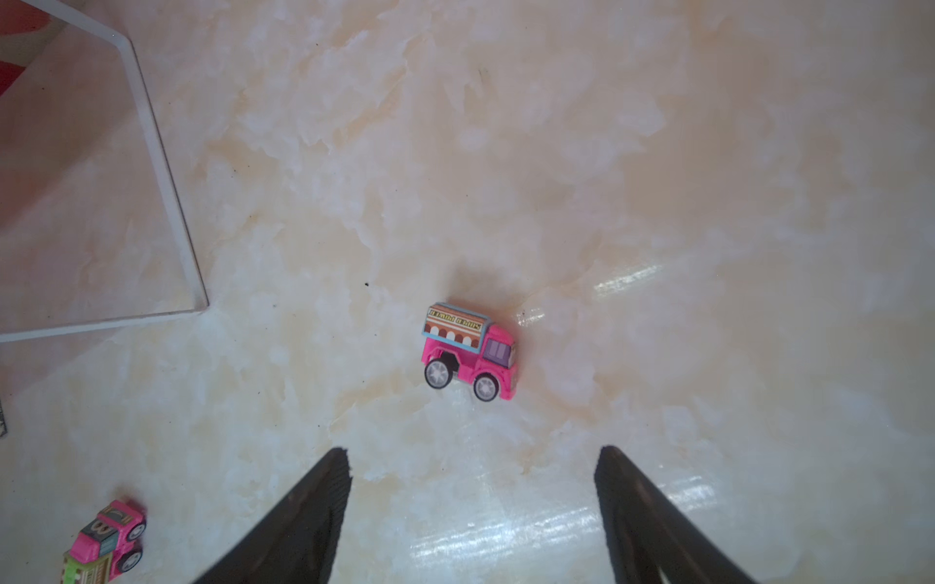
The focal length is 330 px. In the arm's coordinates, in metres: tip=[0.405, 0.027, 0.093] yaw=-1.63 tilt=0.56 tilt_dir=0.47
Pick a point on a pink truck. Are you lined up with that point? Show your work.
Pink truck: at (469, 349)
Going straight down, the gripper lands at: (502, 402)
Offset right in the image ≈ -0.015 m
Offset up in the image ≈ 0.020 m
Image right, in the arm's axes = (cos(yaw), sin(yaw)) = (cos(-1.63), sin(-1.63)) = (-0.059, -0.998)
Image up, in the arm's axes = (-sin(yaw), cos(yaw)) = (0.998, -0.059)
Move = offset right × image right + offset up × image up = -0.015 × (-0.059, -0.998) + 0.020 × (0.998, -0.059) = (0.021, 0.014) m
New position = tip + move = (0.405, 0.027) + (0.021, 0.014) = (0.426, 0.041) m
Distance to move = √(0.021² + 0.014²) = 0.025 m
Lined up (within 0.02 m)? 0.025 ≥ 0.02, so no
